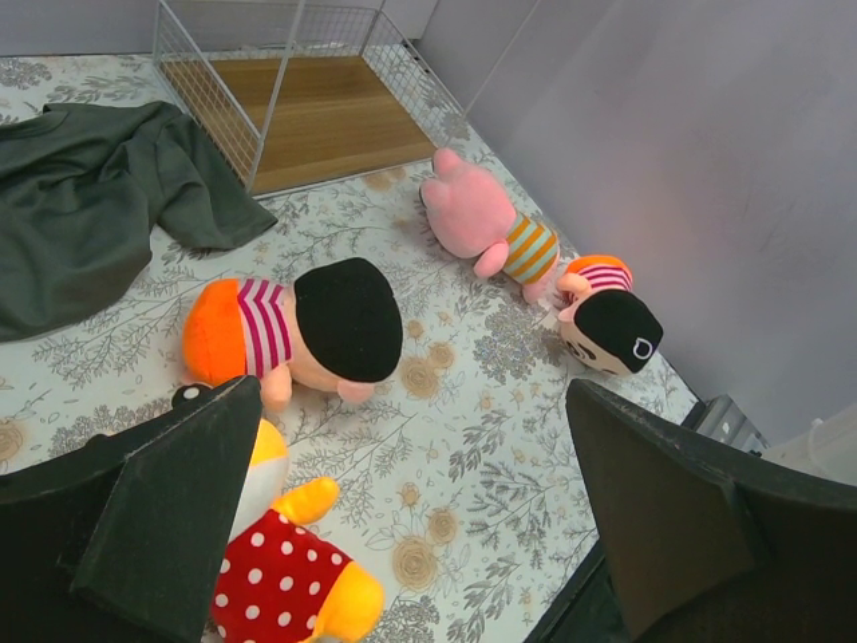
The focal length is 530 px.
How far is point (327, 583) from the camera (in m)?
0.331
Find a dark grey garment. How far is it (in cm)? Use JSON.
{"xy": [94, 174], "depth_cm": 45.1}
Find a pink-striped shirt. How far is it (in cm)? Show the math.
Pixel: (260, 295)
Endpoints: (244, 329), (285, 325)
Size in the image = sqrt((285 - 244)^2 + (329 - 325)^2) = 41 px
True size: about 3.1 cm
Depth = focal length * true size / size in the image = 530 * 3.1 / 41 = 40.1 cm
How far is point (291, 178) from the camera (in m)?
0.565
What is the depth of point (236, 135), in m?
0.556
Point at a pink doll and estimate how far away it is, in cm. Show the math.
Pixel: (474, 220)
Endpoints: (433, 178), (546, 284)
Size in the image = sqrt((546 - 433)^2 + (284 - 178)^2) = 155 px
True size: about 18.2 cm
Depth = focal length * true size / size in the image = 530 * 18.2 / 155 = 62.2 cm
